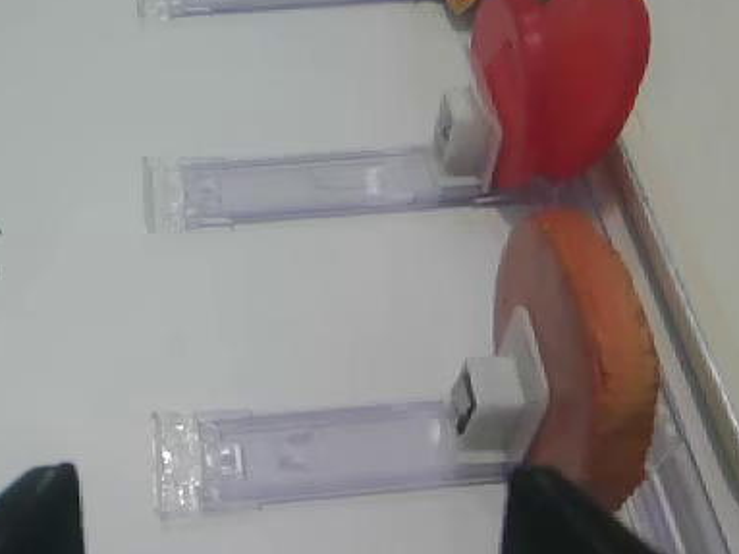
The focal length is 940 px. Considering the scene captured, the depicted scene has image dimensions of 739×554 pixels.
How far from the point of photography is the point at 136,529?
0.317 meters

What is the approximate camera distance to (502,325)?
1.103 feet

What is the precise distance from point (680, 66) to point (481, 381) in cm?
23.2

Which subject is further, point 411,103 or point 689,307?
point 411,103

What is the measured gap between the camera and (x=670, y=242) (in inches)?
16.02

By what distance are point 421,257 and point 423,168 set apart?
0.048m

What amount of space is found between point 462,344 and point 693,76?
0.626ft

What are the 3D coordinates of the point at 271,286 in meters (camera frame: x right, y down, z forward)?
(-0.040, 0.004, 0.380)

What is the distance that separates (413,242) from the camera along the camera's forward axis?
398 mm

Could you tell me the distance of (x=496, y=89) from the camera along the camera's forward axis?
37.9cm

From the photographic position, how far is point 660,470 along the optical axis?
13.62 inches

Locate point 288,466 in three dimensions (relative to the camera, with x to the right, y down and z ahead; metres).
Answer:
(-0.029, 0.067, 0.335)

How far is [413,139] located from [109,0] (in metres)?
0.177

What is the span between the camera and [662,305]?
0.387 metres

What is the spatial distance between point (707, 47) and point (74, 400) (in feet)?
1.112

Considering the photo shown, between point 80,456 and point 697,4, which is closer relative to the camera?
point 80,456

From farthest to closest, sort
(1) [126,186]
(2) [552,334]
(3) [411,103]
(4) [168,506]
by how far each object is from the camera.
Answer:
(3) [411,103] > (1) [126,186] > (4) [168,506] > (2) [552,334]

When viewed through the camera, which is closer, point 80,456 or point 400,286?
point 80,456

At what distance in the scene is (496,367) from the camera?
1.036 feet

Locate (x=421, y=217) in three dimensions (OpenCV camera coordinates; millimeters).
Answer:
(22, -26, 407)

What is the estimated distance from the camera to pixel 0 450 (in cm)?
32.9

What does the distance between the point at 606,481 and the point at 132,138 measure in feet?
0.842

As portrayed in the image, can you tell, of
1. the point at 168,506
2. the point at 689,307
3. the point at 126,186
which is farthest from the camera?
the point at 126,186
